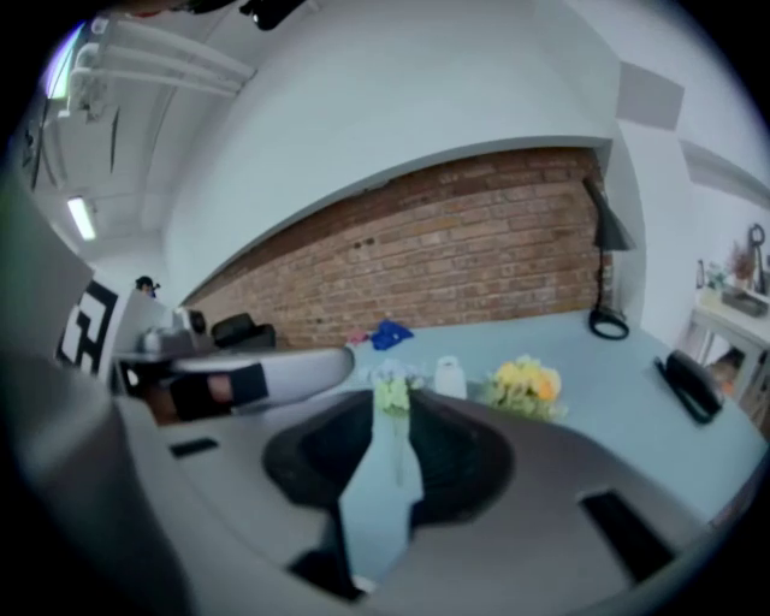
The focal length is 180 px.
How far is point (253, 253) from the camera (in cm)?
113.3
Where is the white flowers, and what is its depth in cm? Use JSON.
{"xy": [391, 389], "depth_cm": 37.8}
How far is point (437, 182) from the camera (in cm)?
63.5
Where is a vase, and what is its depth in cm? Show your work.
Pixel: (450, 375)
Endpoints: (433, 377), (465, 377)
Span in the image = 465 - 433 = 32 px
Physical span ≈ 6.2 cm
Distance = focal length * physical span / span in the image = 180 * 6.2 / 32 = 34.9 cm
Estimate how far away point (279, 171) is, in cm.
71.6
